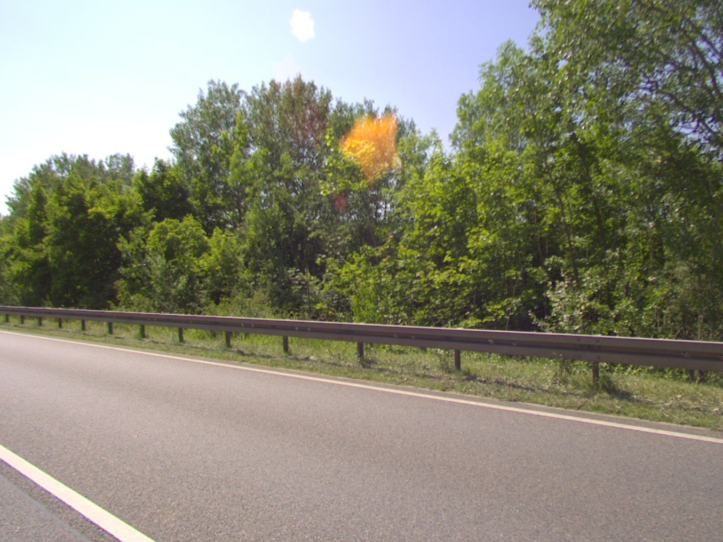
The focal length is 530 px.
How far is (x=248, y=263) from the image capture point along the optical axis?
23.5 m

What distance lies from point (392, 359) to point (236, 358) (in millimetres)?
3267

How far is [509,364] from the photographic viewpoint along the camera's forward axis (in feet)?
29.1

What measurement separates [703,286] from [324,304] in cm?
1246

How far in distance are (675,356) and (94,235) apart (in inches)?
988

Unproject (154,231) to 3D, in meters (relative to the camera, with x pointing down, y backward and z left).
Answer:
(-1.82, -25.90, 9.99)

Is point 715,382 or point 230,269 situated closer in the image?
point 715,382

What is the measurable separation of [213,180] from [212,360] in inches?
858

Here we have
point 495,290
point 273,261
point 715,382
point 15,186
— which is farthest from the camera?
point 15,186

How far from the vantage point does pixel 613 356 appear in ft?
19.8

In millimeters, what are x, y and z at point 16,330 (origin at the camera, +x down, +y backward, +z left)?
(2044, -18868, 12107)

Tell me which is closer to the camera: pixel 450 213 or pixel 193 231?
pixel 450 213

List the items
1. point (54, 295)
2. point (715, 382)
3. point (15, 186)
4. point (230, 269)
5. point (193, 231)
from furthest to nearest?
point (15, 186), point (54, 295), point (193, 231), point (230, 269), point (715, 382)

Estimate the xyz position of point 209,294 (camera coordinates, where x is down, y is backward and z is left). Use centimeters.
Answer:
(91, -2158, 612)

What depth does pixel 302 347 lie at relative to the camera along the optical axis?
1233 cm

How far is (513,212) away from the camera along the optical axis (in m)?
13.3

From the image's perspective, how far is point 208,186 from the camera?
29353 mm

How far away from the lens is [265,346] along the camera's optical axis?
13192 mm

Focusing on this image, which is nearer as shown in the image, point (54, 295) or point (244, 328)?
point (244, 328)

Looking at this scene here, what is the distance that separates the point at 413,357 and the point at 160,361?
16.9 feet

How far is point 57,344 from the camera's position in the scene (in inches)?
550

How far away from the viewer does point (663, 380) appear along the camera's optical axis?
7011mm

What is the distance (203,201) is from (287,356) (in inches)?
857
